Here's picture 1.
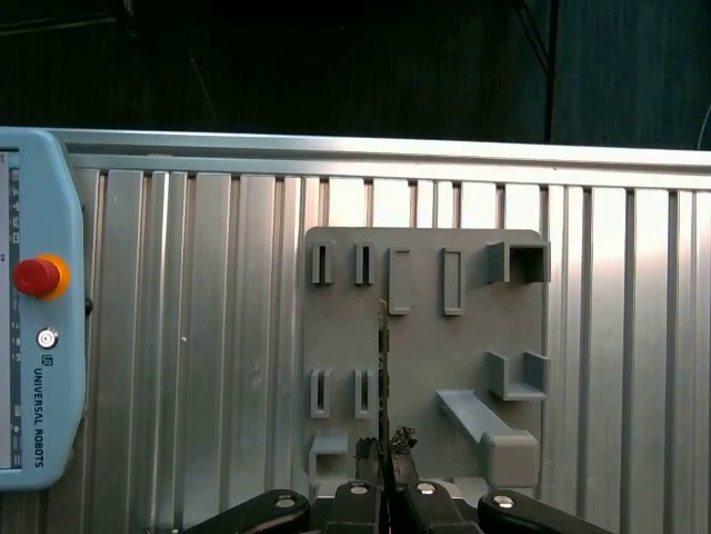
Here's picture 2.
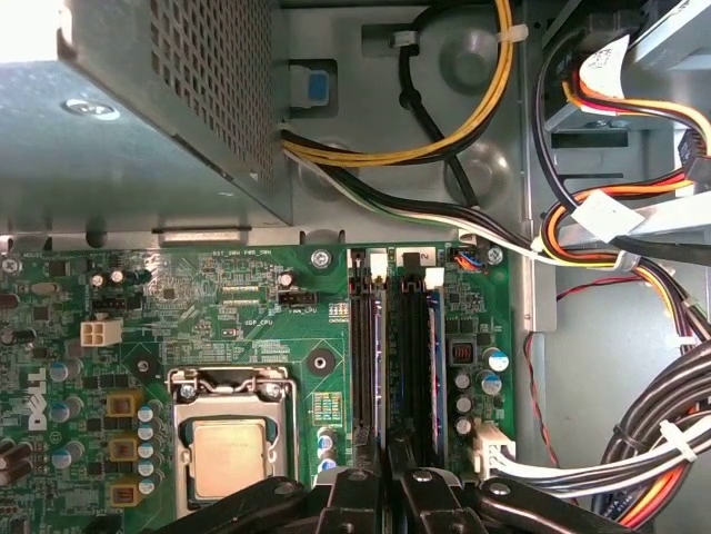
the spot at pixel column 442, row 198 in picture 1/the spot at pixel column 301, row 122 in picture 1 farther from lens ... the spot at pixel column 301, row 122 in picture 1
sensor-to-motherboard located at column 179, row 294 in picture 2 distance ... 18.6 centimetres
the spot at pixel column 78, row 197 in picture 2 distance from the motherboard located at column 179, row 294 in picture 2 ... 7.4 centimetres
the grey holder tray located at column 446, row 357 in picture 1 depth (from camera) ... 38.4 centimetres
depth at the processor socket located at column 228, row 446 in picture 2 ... 17.9 centimetres
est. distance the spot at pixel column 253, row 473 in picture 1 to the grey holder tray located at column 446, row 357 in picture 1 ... 19.7 centimetres
